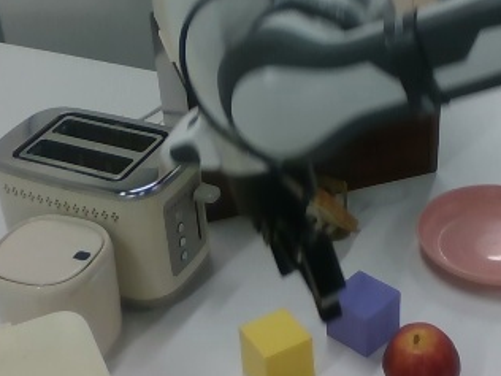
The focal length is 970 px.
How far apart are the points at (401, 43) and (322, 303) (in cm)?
32.4
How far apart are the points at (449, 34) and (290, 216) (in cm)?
28.1
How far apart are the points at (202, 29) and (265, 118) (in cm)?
12.4
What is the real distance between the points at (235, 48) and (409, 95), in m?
0.126
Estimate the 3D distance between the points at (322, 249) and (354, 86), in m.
0.226
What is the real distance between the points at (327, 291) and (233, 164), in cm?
13.9
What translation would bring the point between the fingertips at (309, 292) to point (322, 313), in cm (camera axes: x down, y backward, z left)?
1.2, 4.9, -0.7
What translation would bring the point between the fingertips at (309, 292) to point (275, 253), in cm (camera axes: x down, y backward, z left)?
-3.6, -2.2, 3.2
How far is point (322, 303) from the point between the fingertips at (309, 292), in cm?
5.9
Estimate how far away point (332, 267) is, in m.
0.836
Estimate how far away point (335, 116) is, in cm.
65.8
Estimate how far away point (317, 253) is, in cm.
82.9
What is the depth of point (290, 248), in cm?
86.6
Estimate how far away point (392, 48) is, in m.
0.624
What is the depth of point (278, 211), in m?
0.841
